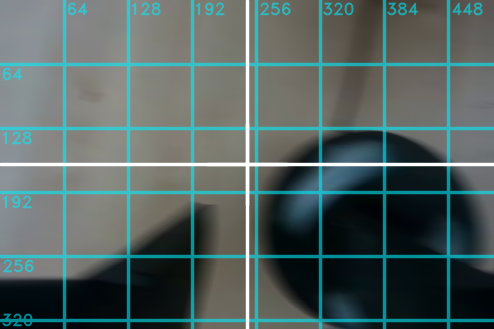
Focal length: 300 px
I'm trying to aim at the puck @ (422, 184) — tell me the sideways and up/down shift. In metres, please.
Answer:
Right 0.054 meters / up 0.013 meters
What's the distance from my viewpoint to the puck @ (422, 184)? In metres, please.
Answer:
0.105 meters
